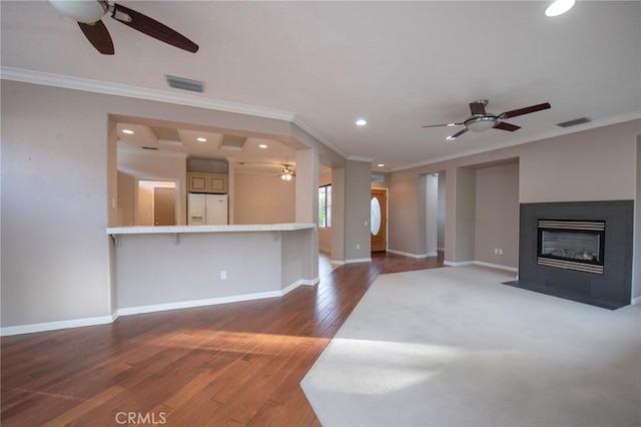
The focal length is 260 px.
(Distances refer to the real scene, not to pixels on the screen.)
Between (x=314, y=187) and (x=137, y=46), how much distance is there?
2922mm

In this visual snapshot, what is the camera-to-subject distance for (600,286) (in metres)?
3.92

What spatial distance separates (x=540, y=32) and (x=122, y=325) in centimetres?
480

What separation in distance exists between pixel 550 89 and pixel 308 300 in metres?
3.95

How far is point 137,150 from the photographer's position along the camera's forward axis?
582 centimetres

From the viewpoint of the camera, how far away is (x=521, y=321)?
3094 millimetres

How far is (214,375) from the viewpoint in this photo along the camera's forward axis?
205 cm

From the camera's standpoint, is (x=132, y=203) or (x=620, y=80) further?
(x=132, y=203)

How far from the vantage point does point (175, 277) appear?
3.44m

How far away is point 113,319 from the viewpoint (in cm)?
302

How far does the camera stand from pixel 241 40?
7.04 ft

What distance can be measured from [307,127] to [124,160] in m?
4.46

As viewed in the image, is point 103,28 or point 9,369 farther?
point 9,369

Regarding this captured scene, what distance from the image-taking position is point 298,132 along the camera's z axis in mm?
4086

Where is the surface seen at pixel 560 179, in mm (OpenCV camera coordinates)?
(4084, -571, 4457)

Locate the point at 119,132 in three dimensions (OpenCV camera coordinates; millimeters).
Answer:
(-3581, -1438, 4668)

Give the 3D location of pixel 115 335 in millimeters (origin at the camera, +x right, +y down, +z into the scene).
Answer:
(-2100, 1247, 2684)

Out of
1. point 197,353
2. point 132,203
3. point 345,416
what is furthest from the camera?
point 132,203

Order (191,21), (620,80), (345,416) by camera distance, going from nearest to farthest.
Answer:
(345,416), (191,21), (620,80)

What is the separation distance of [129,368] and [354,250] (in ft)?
17.1

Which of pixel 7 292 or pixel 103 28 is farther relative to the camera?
pixel 7 292

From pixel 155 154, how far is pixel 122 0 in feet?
16.1

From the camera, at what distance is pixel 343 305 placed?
366 cm
